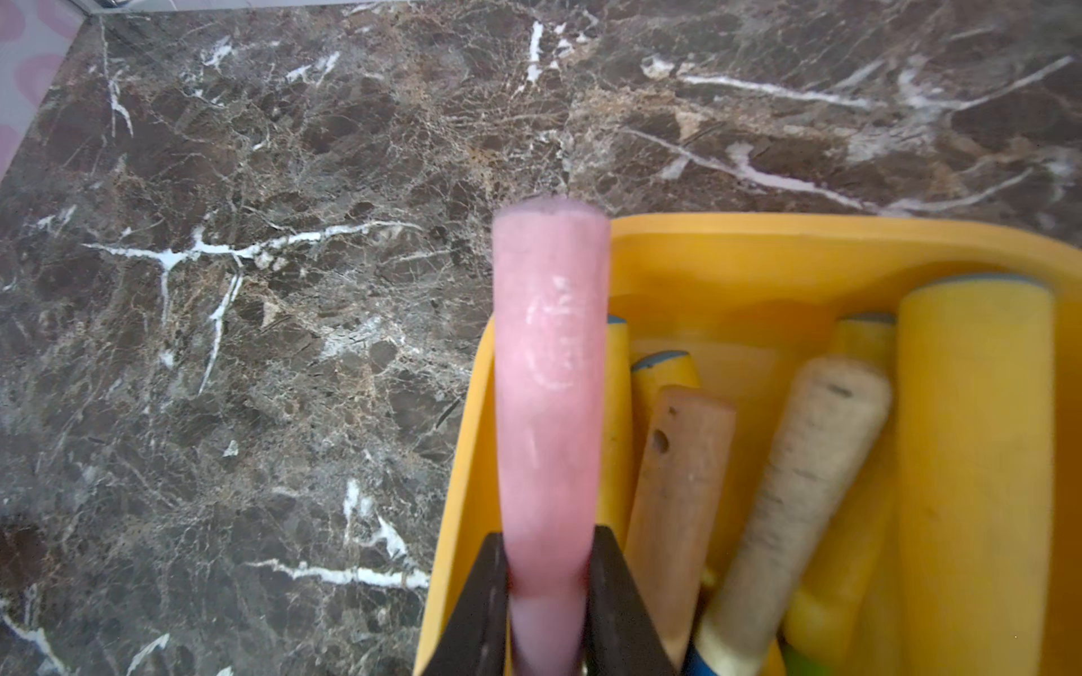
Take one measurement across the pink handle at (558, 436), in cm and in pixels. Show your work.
True size ≈ 1.9 cm
Edge pixels: (497, 436), (601, 436)
Size in pixels = 601 - 497 = 104 px
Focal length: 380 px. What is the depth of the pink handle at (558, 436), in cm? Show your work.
Distance = focal length * true size / size in pixels = 380 * 1.9 / 104 = 6.9 cm
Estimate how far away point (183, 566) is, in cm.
20.4
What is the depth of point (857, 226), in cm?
9.6
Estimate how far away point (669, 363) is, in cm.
13.4
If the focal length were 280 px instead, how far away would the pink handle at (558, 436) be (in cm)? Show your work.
Distance = focal length * true size / size in pixels = 280 * 1.9 / 104 = 5.1 cm
